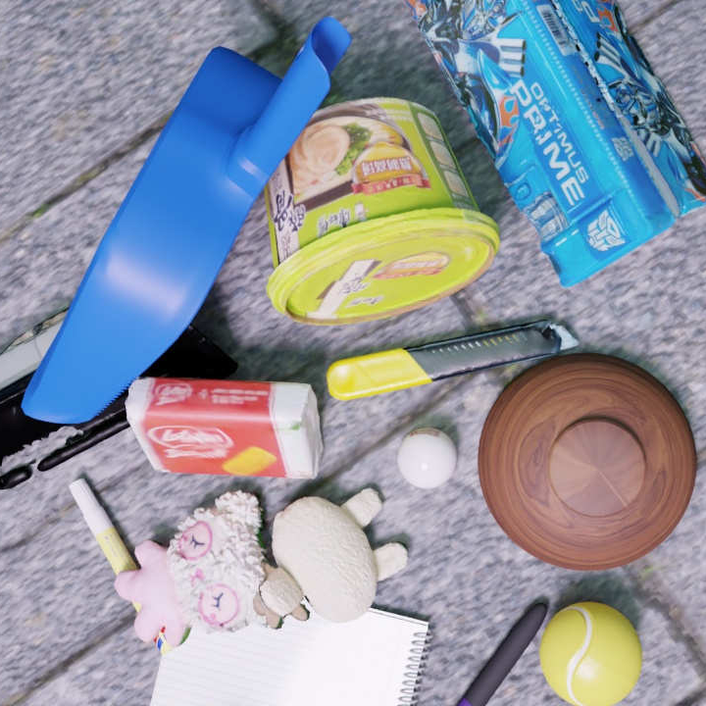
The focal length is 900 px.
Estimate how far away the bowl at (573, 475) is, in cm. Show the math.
Opposite edges: (478, 461), (697, 461)
Physical size: about 14.1 cm
Size in pixels = 697 - 478 = 219 px
Distance = focal length * physical size / size in pixels = 900 * 14.1 / 219 = 57.9 cm
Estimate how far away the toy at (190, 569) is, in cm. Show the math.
Opposite edges: (115, 590), (264, 550)
Physical size: about 10.2 cm
Size in pixels = sqrt((264 - 115)^2 + (590 - 550)^2) = 154 px
Distance = focal length * physical size / size in pixels = 900 * 10.2 / 154 = 59.6 cm
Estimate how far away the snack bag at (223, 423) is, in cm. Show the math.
Opposite edges: (127, 421), (321, 430)
Physical size: about 12.6 cm
Size in pixels = sqrt((321 - 127)^2 + (430 - 421)^2) = 194 px
Distance = focal length * physical size / size in pixels = 900 * 12.6 / 194 = 58.5 cm
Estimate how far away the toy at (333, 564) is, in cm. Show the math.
Opposite edges: (271, 552), (407, 552)
Physical size: about 9.0 cm
Size in pixels = 407 - 271 = 136 px
Distance = focal length * physical size / size in pixels = 900 * 9.0 / 136 = 59.6 cm
